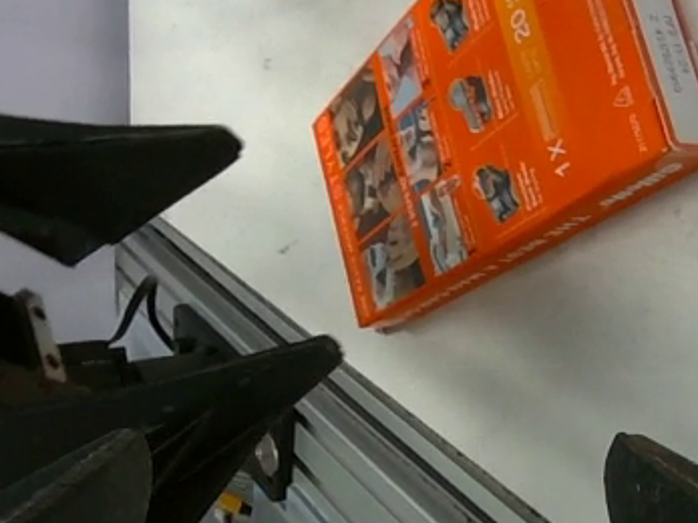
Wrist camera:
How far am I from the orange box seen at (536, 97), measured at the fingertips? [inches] 5.3
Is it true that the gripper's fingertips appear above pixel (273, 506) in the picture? yes
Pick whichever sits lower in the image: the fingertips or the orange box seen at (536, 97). the fingertips
